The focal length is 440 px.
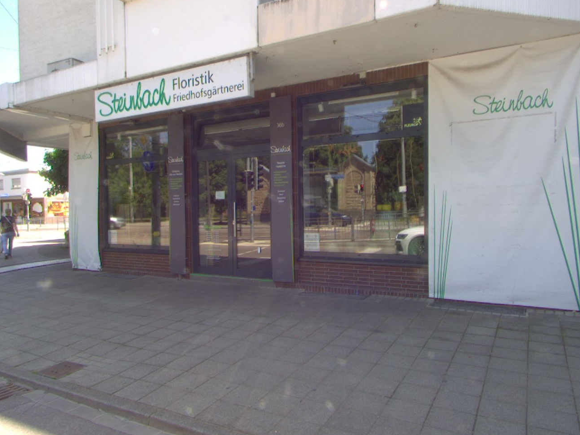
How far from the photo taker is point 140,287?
25.7ft

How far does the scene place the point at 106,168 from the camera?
965 cm

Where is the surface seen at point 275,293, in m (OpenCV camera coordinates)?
(-0.24, 1.17, 7.04)

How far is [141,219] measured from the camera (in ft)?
32.4

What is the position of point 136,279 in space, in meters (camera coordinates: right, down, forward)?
(-3.06, 1.19, 8.64)

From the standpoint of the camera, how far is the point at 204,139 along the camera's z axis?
8.86 m

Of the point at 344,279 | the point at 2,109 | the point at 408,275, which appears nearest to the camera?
the point at 408,275

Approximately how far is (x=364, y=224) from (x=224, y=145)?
3.61 meters

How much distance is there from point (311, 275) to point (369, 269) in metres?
0.99

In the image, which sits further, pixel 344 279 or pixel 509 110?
pixel 344 279

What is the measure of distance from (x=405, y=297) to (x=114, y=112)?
5282 millimetres

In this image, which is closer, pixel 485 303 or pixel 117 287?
pixel 485 303

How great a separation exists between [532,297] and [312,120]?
4.81m

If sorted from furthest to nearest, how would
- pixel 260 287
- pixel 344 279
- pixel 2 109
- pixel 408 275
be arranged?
pixel 2 109 > pixel 260 287 > pixel 344 279 > pixel 408 275

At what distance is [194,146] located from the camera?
8495 millimetres

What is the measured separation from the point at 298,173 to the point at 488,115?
2919mm

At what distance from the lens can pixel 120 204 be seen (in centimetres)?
973

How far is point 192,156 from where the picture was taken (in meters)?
8.45

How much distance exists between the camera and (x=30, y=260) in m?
12.7

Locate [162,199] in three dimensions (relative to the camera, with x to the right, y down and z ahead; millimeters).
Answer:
(-3173, -426, 10821)

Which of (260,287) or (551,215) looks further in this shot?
(260,287)

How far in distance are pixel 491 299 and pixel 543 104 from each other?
8.11 ft

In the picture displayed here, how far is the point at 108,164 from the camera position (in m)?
9.63
